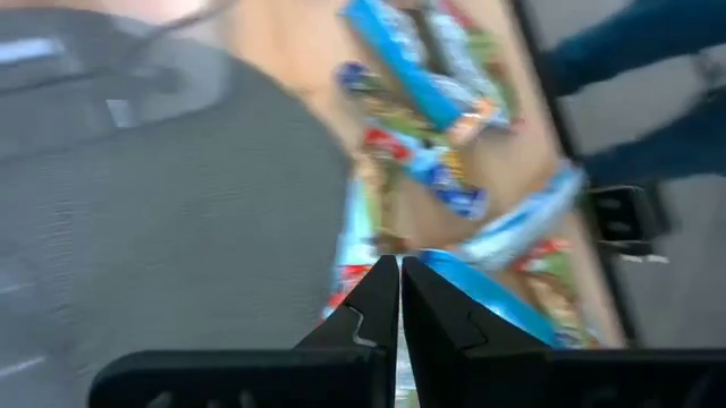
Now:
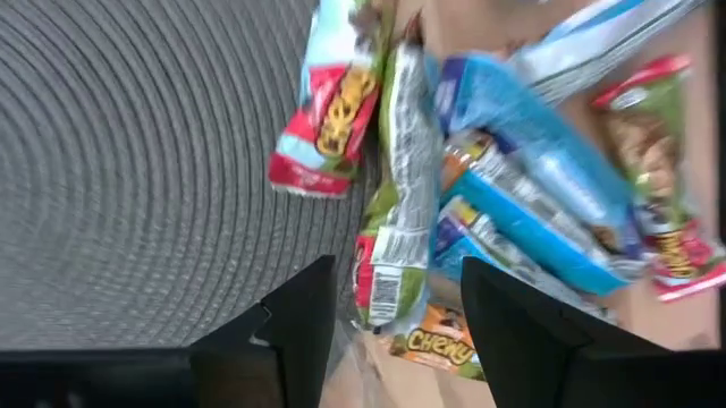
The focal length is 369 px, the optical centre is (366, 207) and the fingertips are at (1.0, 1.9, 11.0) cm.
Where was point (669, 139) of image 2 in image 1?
[568, 291]
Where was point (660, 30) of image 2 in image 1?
[540, 231]
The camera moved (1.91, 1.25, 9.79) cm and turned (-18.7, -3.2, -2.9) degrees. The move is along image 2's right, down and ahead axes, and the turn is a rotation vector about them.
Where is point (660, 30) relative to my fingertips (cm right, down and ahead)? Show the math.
Same point in image 1: (540, 231)
Lens distortion: small
With the camera's turn undone = (540, 231) rotated by (18.7, 3.2, 2.9) degrees = (573, 117)
Disparity in x = 573 - 660 = -87 px
Pixels from centre = 573 - 366 = 207 px
Depth = (focal length · move right - pixels from centre · move ahead) / disparity = (369 · 1.91 - 207 · 9.79) / (-87) = (704.79 - 2026.53) / (-87) = -1321.74 / (-87) = 15.2 cm
Right of the camera ≈ 12.3 cm
Down from the camera ≈ -7.4 cm
From the fingertips = (right, down, depth) - fingertips = (12.3, -7.4, 15.2) - (1.0, 1.9, 11.0) = (11.3, -9.3, 4.2) cm
Between the fingers? no
